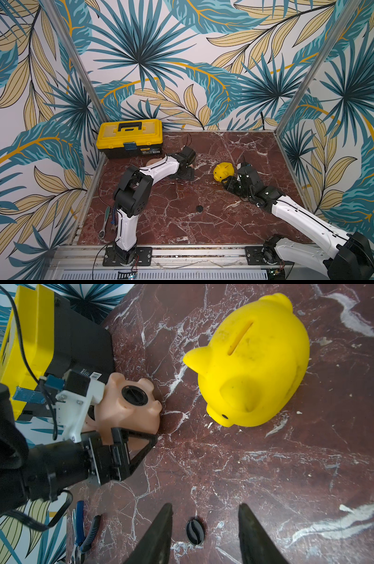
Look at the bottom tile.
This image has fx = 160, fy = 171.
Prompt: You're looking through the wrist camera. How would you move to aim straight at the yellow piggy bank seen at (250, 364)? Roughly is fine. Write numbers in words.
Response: Right one inch, up three inches

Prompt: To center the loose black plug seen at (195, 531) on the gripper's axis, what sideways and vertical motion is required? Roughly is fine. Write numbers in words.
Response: Left one inch, down seven inches

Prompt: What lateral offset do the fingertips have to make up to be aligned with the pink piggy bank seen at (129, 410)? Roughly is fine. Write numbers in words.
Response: Left five inches

